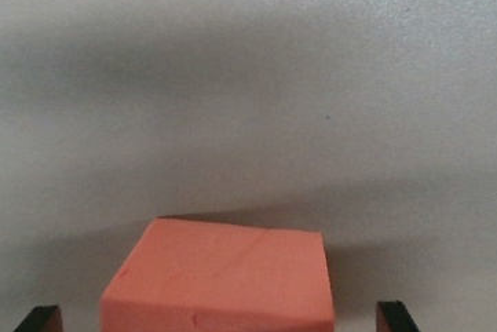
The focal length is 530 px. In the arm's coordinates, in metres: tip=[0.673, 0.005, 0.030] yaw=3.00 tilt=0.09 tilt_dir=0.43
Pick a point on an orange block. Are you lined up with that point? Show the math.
Orange block: pixel (218, 310)
Where the gripper would land: (221, 310)
Offset right in the picture ≈ 0.003 m
Offset up in the picture ≈ 0.014 m
Picture right, in the arm's axes = (cos(yaw), sin(yaw)) = (cos(3.00), sin(3.00)) = (-0.990, 0.141)
Picture up, in the arm's axes = (-sin(yaw), cos(yaw)) = (-0.141, -0.990)
Move = offset right · picture right + offset up · picture up = 0.003 · (-0.990, 0.141) + 0.014 · (-0.141, -0.990) = (-0.005, -0.013) m
New position = tip + move = (0.673, 0.005) + (-0.005, -0.013) = (0.668, -0.008) m
Length of the move = √((-0.005)² + (-0.013)²) = 0.014 m
Lined up (within 0.02 m)? 0.014 < 0.02, so yes
